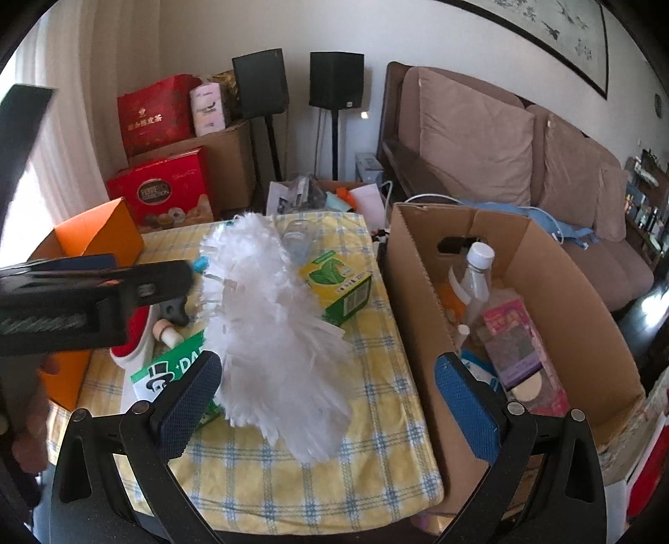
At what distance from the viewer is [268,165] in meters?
0.954

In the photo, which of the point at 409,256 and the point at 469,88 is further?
the point at 469,88

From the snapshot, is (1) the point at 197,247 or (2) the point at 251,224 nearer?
(2) the point at 251,224

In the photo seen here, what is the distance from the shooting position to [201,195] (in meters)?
0.633

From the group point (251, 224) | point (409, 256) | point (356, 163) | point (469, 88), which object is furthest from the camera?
point (356, 163)

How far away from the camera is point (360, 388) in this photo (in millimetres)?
203

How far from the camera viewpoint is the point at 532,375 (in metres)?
0.234

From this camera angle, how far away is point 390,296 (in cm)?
32.9

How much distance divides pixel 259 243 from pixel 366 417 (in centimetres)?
15.5

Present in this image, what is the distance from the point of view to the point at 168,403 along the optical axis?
2.49 inches

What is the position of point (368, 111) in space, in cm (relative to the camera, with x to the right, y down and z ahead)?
(17.8, -70.5, 92.4)

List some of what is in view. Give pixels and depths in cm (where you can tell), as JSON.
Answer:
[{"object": "white feather duster", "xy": [268, 318], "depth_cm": 10.7}, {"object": "green Darlie box", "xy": [167, 373], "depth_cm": 16.4}, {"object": "yellow-green box", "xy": [339, 285], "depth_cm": 23.1}, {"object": "open orange box", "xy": [100, 234]}, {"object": "brown cardboard box", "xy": [544, 301], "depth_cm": 28.8}, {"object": "clear jar", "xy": [299, 237]}]

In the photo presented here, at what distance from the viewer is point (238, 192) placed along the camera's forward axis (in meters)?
0.751

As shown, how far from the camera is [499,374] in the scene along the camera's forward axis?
0.815 ft

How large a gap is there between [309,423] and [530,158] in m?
1.170

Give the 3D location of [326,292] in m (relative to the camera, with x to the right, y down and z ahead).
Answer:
(-0.001, 0.013, 0.225)

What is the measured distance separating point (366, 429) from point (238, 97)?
0.945m

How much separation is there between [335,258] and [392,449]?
0.610 ft
